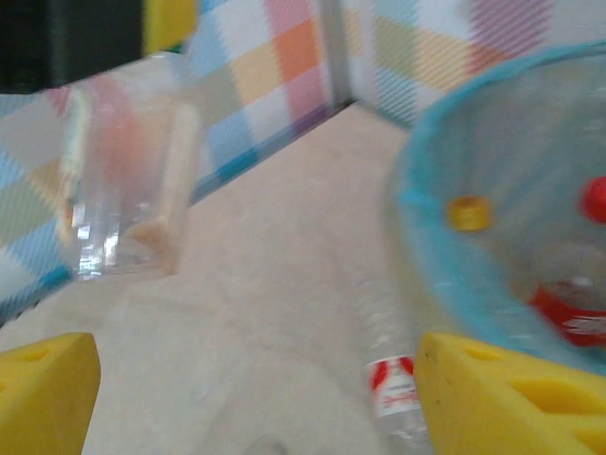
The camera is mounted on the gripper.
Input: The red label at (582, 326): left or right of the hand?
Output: right
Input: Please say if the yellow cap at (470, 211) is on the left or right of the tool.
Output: right
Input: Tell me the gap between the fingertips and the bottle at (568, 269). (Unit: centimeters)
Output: 30.4 cm
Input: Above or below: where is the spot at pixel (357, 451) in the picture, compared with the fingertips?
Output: below
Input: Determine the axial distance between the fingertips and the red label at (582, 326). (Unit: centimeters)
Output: 15.3 cm
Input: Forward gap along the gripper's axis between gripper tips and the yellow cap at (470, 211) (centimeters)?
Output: 21.3 cm
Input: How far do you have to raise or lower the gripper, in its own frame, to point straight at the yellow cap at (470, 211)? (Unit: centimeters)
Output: down: 8.0 cm
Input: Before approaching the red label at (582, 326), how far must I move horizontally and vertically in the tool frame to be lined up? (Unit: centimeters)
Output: right: 22.3 cm; down: 13.6 cm
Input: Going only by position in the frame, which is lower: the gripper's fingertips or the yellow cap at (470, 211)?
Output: the gripper's fingertips
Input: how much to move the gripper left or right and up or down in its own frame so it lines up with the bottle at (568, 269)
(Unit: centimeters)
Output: right: 22.1 cm; down: 10.7 cm
